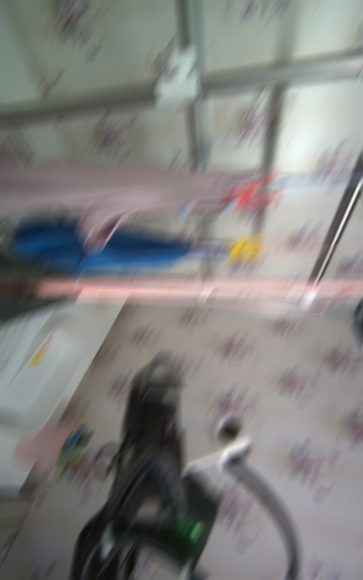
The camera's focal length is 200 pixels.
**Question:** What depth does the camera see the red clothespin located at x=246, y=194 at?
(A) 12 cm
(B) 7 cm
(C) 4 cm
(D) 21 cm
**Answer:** (D)

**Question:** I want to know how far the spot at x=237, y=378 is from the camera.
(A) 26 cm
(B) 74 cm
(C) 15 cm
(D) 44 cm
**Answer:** (B)

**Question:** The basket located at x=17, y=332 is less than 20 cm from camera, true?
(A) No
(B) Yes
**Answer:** (A)

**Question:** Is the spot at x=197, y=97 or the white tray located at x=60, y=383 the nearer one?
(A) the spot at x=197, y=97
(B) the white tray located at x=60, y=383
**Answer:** (A)

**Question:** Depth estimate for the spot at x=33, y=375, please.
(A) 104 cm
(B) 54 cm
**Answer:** (B)

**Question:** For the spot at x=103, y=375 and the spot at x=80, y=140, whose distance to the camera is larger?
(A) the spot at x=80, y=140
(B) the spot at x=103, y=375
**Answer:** (B)

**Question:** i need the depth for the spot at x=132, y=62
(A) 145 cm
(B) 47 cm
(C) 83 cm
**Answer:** (B)

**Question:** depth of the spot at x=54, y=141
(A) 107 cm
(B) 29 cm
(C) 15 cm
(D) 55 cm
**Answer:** (D)

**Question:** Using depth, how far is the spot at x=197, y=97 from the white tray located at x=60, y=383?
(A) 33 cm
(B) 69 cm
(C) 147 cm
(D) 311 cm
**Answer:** (B)

